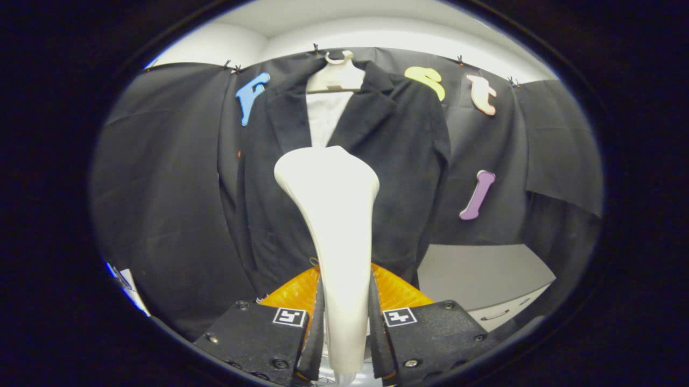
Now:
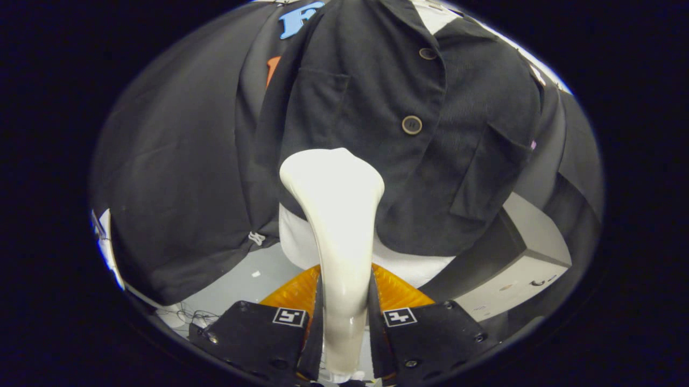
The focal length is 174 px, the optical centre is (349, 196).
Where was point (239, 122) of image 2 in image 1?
[226, 210]
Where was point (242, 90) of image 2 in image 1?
[224, 185]
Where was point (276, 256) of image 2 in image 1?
hidden
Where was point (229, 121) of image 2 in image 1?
[217, 211]
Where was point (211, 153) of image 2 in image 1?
[208, 237]
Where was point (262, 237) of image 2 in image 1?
hidden
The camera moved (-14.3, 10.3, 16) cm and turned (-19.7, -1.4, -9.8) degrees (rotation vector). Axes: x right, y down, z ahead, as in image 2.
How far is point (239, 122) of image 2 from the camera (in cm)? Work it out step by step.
Same point in image 1: (226, 210)
Lens distortion: too large to triangulate
Estimated depth ≈ 62.1 cm
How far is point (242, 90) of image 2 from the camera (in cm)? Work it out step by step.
Same point in image 1: (224, 185)
Lens distortion: too large to triangulate
Estimated depth ≈ 51.2 cm
